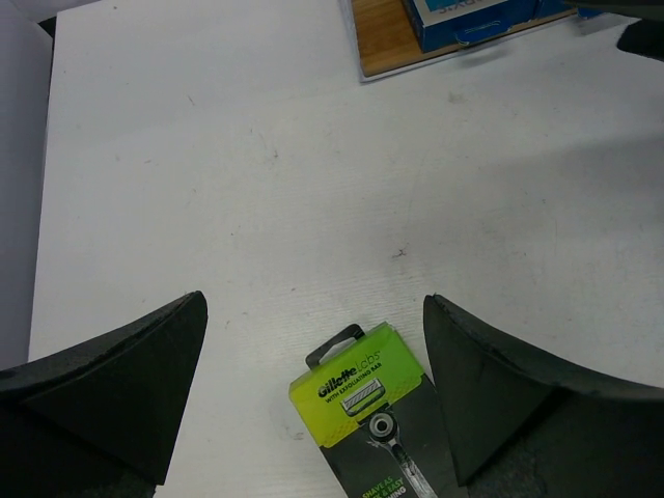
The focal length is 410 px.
Query: How far is it from the spot at pixel (35,214) over to the spot at pixel (63,374) (m)? Roughly is fine. Return JSON.
Result: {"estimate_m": 0.52}
Query: From this vantage point, how far off is the spot at pixel (577,91) (m)? Roughly is fine. Return JSON.
Result: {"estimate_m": 0.39}
Query: Need to know the nearer one: the spot at pixel (19,438) or the spot at pixel (35,214). Return JSON.
Result: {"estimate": "spot at pixel (19,438)"}
Query: Let me know the depth of the spot at pixel (493,383). Report lengths in m. Roughly is fine. Return JSON.
Result: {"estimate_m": 0.09}
Query: Which sits in front relative to the camera, the spot at pixel (410,52) or the spot at pixel (63,374)? Return JSON.
Result: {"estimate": "spot at pixel (63,374)"}
